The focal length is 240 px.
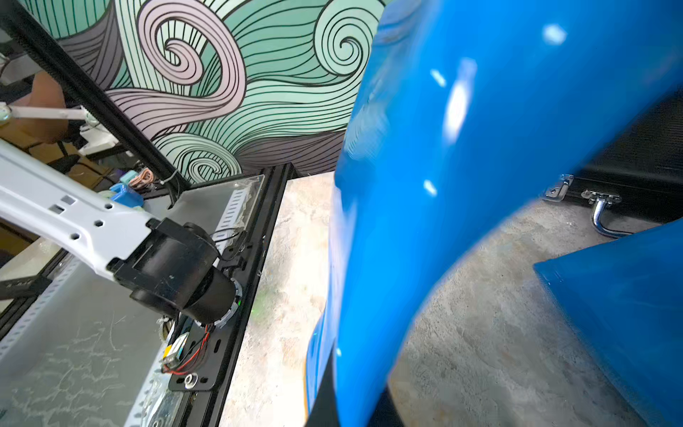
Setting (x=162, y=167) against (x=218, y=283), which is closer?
(x=218, y=283)

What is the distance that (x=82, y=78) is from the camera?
440 mm

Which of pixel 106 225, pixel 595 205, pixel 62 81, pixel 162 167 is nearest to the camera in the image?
pixel 106 225

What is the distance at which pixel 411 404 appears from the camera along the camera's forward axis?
9.15 inches

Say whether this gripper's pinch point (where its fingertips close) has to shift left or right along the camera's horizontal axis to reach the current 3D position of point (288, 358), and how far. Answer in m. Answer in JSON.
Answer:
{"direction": "left", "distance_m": 0.072}

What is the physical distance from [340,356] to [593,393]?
28.5 centimetres

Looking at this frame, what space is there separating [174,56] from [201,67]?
0.143 ft

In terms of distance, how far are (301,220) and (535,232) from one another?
0.350 meters

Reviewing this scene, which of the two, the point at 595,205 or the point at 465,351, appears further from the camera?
the point at 595,205

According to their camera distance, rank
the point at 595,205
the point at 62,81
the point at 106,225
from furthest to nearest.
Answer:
1. the point at 62,81
2. the point at 595,205
3. the point at 106,225

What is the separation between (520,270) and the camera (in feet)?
0.943

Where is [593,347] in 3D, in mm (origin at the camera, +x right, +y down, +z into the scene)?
(212, 110, 206)

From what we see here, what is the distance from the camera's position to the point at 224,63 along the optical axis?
0.424 meters

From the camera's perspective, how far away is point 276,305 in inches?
13.38

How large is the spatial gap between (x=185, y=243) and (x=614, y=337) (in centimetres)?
40.5

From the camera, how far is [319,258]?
14.62 inches

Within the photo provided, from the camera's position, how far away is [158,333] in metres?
0.358

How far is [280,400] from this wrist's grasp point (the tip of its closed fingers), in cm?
23.5

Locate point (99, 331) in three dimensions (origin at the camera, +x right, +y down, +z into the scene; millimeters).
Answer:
(-402, 181, 389)

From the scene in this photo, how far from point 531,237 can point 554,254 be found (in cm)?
3.0

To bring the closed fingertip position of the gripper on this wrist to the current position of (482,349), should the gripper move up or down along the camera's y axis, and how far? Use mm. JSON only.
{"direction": "down", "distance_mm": 82}

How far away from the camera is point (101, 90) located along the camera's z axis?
1.519 feet

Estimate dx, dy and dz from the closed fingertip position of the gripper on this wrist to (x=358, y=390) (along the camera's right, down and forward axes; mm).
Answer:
(2, -11, -39)

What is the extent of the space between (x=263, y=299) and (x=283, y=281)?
0.035 metres

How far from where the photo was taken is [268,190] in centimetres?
51.8

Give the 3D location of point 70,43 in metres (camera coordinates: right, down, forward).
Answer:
(-0.474, -0.266, 0.410)

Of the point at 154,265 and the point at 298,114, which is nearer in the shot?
the point at 154,265
